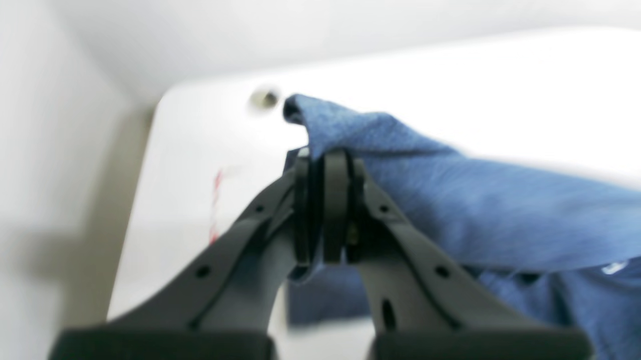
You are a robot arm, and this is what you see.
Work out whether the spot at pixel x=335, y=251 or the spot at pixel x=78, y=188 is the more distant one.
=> The spot at pixel x=78, y=188
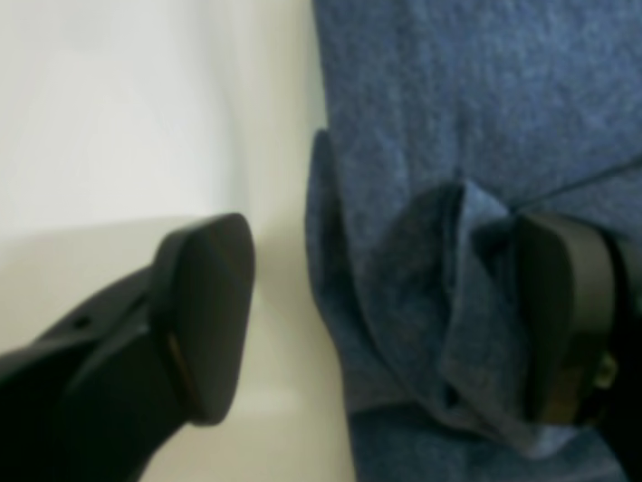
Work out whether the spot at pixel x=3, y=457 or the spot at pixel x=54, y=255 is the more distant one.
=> The spot at pixel x=54, y=255
